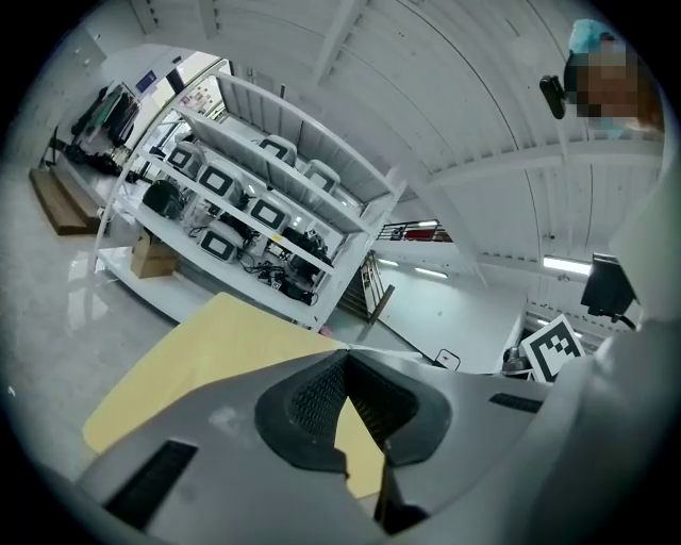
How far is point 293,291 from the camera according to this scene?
1363mm

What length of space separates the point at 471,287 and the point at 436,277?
1156 millimetres

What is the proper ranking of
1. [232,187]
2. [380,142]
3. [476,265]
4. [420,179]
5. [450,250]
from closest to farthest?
[232,187] → [380,142] → [420,179] → [476,265] → [450,250]

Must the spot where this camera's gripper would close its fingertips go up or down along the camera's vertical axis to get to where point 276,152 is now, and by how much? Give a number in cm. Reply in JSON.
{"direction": "up", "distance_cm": 93.4}

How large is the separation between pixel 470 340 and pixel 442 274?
6.466 feet

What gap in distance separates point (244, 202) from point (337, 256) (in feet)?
3.282

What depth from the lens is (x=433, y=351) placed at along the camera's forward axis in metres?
3.595

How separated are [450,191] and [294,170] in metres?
2.217

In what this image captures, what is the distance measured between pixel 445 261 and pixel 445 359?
2.646m

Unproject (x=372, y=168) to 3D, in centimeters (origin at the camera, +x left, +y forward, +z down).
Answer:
(-22.2, 112.2, -80.8)

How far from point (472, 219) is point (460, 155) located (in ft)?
3.869

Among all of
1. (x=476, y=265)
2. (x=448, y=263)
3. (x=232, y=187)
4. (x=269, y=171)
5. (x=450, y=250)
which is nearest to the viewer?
(x=232, y=187)

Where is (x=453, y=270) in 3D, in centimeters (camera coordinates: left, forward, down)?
(-318.8, 418.1, -3.2)

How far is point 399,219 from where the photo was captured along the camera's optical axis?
19.767ft

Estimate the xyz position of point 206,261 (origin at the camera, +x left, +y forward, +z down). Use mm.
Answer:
(915, 880, -71)

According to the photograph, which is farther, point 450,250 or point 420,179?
point 450,250

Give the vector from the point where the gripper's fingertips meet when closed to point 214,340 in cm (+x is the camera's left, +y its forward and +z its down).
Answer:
(30.7, 18.5, 10.4)

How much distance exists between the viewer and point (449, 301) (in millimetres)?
3950

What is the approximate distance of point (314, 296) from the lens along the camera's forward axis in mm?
1516

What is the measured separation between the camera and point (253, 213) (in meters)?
1.045

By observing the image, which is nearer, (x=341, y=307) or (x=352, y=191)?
(x=352, y=191)

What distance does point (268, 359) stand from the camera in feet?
1.170

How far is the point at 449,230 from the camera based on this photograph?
2.403 m

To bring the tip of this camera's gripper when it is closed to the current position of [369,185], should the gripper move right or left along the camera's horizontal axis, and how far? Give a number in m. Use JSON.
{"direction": "right", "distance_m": 0.224}

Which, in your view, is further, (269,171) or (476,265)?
(476,265)

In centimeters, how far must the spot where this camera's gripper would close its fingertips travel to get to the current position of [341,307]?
403.4

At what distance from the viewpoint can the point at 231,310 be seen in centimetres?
45.8
